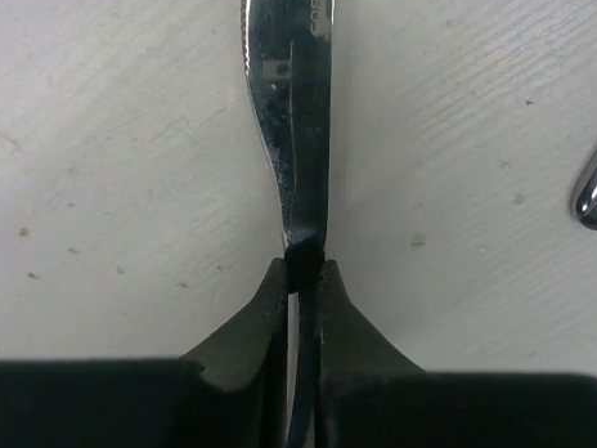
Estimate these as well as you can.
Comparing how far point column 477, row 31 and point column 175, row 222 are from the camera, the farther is point column 175, row 222.
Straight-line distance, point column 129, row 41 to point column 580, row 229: 0.139 metres.
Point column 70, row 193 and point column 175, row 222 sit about 0.033 metres from each other.
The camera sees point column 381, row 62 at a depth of 0.131 metres.
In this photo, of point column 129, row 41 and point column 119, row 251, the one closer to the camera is point column 129, row 41.
